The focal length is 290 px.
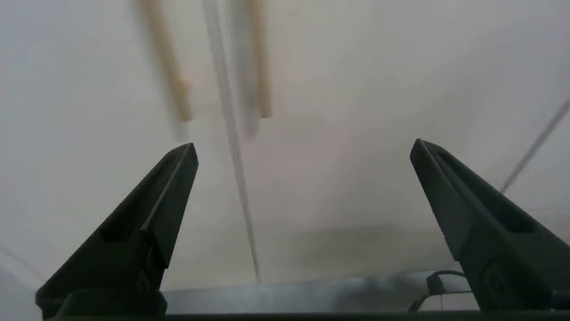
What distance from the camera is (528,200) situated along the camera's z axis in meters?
0.502

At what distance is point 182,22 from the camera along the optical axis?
24.5 cm

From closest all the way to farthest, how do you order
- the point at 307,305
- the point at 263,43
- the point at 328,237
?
the point at 263,43
the point at 328,237
the point at 307,305

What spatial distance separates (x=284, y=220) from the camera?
1.591 feet

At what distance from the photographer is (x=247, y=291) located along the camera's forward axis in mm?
759

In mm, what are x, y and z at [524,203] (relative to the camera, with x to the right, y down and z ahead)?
(431, 71, 507)

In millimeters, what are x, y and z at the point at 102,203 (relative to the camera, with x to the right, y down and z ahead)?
(-261, 57, 412)

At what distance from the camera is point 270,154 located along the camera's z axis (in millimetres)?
369

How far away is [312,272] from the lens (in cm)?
65.1

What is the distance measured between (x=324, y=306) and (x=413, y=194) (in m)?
0.416

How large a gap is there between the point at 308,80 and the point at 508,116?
0.868 ft

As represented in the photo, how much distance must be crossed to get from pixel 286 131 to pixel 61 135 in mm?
255

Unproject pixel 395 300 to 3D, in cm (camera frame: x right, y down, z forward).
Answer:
(28.5, 34.8, 72.5)

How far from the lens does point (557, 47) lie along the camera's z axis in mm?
293

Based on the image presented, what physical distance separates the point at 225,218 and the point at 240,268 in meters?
0.197

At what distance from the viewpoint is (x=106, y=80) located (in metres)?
0.277

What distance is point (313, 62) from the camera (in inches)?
11.10

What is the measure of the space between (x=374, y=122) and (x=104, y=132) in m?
0.312

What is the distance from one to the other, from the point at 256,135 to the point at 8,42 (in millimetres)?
238

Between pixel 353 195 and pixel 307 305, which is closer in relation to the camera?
pixel 353 195

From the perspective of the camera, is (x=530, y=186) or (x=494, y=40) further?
(x=530, y=186)

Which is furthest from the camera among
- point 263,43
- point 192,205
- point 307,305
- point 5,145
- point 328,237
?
point 307,305

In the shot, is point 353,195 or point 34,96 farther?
point 353,195
